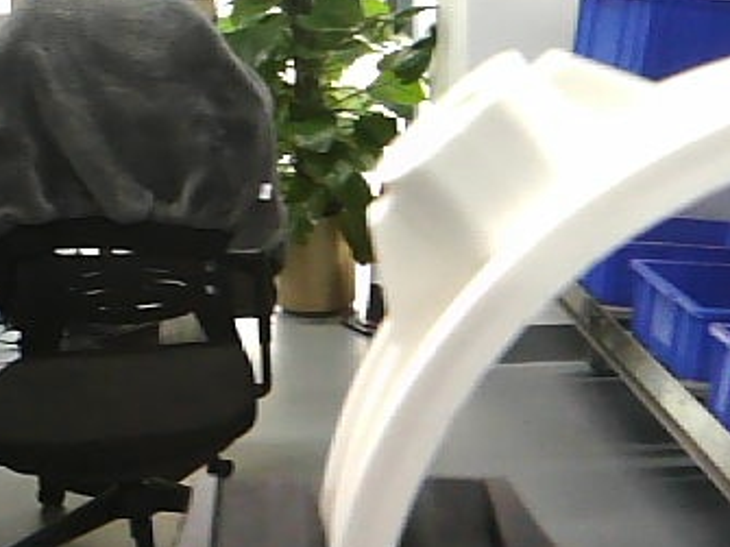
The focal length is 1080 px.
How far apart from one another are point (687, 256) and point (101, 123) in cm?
125.5

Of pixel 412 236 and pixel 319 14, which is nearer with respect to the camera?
pixel 412 236

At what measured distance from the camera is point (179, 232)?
6.927 feet

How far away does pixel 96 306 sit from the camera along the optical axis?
2.129m

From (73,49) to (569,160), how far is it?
2107 millimetres

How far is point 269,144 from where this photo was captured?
2.139 metres

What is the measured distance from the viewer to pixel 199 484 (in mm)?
105

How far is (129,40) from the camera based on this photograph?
6.844 ft

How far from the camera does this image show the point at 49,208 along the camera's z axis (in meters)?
2.066

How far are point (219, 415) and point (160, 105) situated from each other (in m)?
0.644

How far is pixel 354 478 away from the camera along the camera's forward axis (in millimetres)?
90

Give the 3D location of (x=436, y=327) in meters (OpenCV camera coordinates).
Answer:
(0.006, 0.005, 0.091)

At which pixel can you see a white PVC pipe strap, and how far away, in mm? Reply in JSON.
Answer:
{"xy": [633, 147], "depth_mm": 88}

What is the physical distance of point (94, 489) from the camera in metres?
2.116

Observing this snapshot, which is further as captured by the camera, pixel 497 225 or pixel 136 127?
pixel 136 127

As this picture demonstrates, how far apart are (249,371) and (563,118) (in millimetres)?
1903

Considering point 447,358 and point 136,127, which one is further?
point 136,127

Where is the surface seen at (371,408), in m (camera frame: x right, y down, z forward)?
(0.001, 0.012, 0.093)

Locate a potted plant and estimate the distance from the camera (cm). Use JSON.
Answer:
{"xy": [308, 18], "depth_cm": 299.6}
